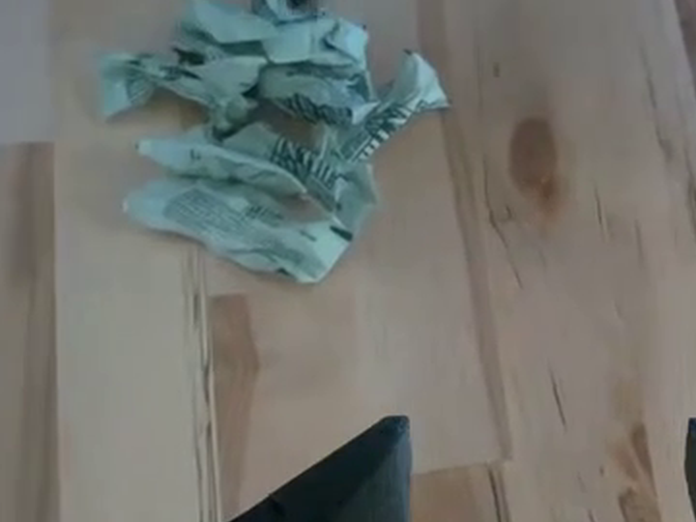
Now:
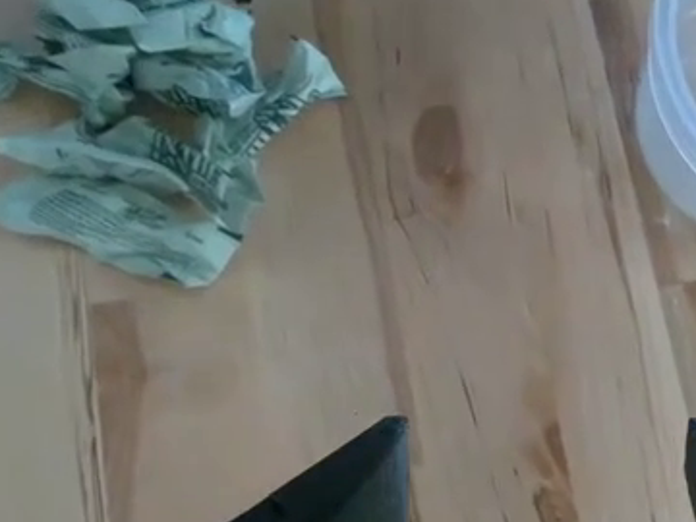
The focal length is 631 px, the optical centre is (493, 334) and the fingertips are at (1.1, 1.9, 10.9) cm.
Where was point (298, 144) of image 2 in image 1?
[404, 151]
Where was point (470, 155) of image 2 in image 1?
[564, 165]
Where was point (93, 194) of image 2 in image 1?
[218, 193]
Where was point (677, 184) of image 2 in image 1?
out of view
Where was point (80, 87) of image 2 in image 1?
[211, 95]
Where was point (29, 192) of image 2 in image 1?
[164, 190]
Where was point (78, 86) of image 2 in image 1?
[210, 94]
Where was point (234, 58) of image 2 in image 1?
[351, 70]
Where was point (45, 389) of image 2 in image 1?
[167, 374]
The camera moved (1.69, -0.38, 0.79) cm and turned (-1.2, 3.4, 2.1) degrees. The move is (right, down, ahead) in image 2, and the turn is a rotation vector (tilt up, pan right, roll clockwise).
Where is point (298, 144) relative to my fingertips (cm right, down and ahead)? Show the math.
Match in image 1: (404, 151)
Lens distortion: small
With the camera's turn undone = (404, 151) rotated by (1.2, -3.4, -2.1) degrees = (358, 139)
Parallax in x = 358 - 298 = 60 px
Pixels from centre = 358 - 493 = -135 px
Depth = (focal length · move right - pixels from centre · move ahead) / parallax = (631 · 1.69 - (-135) · 0.79) / 60 = (1066.39 - (-106.65)) / 60 = 1173.04 / 60 = 19.6 cm
Right of the camera = (x - centre x) · depth / focal length = (298 - 493) · 19.6 / 631 = -6.1 cm
Down from the camera = (y - centre y) · depth / focal length = (144 - 334) · 19.6 / 631 = -5.9 cm
Offset = (right, down, depth) - fingertips = (-6.1, -5.9, 19.6) - (1.1, 1.9, 10.9) = (-7.2, -7.8, 8.7) cm
Would closing now pinch that exact spot? no
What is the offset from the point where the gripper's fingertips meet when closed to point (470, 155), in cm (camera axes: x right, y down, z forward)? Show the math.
Match in image 1: (564, 165)
Lens distortion: small
With the camera's turn undone = (564, 165) rotated by (1.2, -3.4, -2.1) degrees = (520, 150)
Parallax in x = 520 - 470 = 50 px
Pixels from centre = 520 - 493 = 27 px
Depth = (focal length · move right - pixels from centre · move ahead) / parallax = (631 · 1.69 - 27 · 0.79) / 50 = (1066.39 - 21.33) / 50 = 1045.06 / 50 = 20.9 cm
Right of the camera = (x - centre x) · depth / focal length = (470 - 493) · 20.9 / 631 = -0.8 cm
Down from the camera = (y - centre y) · depth / focal length = (155 - 334) · 20.9 / 631 = -5.9 cm
Offset = (right, down, depth) - fingertips = (-0.8, -5.9, 20.9) - (1.1, 1.9, 10.9) = (-1.9, -7.8, 10.0) cm
Would closing now pinch that exact spot? no
